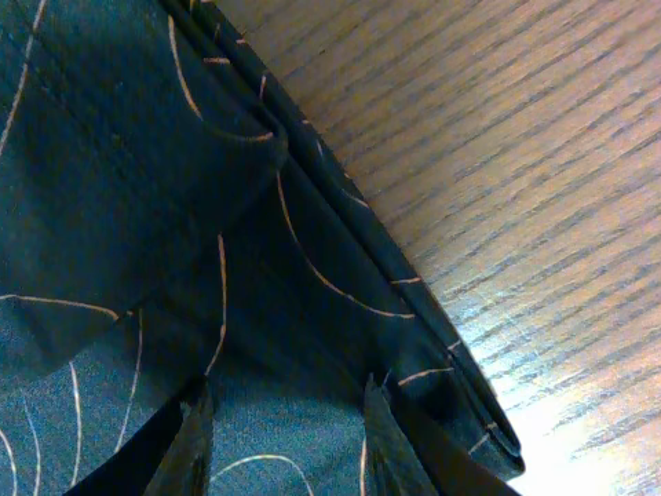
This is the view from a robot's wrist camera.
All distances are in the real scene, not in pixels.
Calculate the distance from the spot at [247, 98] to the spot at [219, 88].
5 mm
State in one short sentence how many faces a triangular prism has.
A triangular prism has five faces.
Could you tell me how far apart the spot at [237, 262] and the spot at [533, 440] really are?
77 mm
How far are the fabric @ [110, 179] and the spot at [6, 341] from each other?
45 mm
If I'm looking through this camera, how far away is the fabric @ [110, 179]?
84 mm
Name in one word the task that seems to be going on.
Folding
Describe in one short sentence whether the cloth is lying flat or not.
The cloth is folded over on itself and creased rather than lying flat.
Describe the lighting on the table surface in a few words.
Bright glare at the lower right.
